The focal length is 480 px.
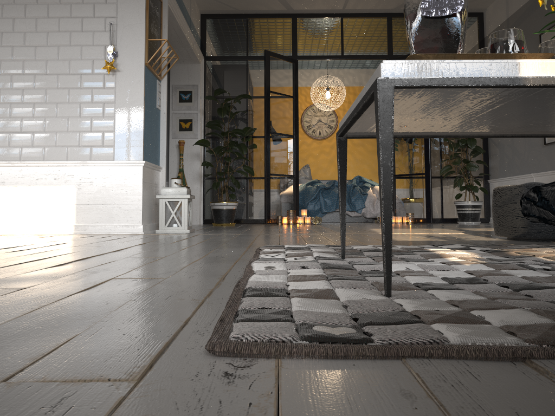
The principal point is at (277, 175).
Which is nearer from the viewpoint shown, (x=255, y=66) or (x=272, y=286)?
(x=272, y=286)

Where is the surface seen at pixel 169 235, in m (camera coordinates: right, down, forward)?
(-0.82, 0.46, 3.64)

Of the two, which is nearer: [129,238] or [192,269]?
[192,269]

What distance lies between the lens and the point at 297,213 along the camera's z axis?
6.63 m

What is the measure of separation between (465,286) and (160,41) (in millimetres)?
3991

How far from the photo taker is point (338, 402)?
1.57 feet

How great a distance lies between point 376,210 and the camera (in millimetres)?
6994

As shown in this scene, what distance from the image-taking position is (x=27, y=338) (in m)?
0.74

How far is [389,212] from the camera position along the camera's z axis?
985 millimetres

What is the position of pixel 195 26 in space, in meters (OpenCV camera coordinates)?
(-1.10, -1.99, 6.42)

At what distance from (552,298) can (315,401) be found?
0.71 meters

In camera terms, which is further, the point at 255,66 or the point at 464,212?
the point at 255,66

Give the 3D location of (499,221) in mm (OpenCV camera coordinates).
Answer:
(1393, 292, 3002)

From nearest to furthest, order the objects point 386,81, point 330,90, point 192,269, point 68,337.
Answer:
point 68,337 < point 386,81 < point 192,269 < point 330,90

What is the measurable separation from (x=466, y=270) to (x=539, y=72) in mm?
615

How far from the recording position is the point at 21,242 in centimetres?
295

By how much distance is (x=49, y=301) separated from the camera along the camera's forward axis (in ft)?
3.33

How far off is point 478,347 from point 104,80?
12.7 ft

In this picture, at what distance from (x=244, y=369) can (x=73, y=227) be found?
367 centimetres

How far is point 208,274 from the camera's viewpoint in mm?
1423

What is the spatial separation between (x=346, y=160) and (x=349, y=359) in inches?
43.9

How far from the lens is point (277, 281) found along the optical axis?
1179 mm

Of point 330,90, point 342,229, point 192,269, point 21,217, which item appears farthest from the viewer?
point 330,90
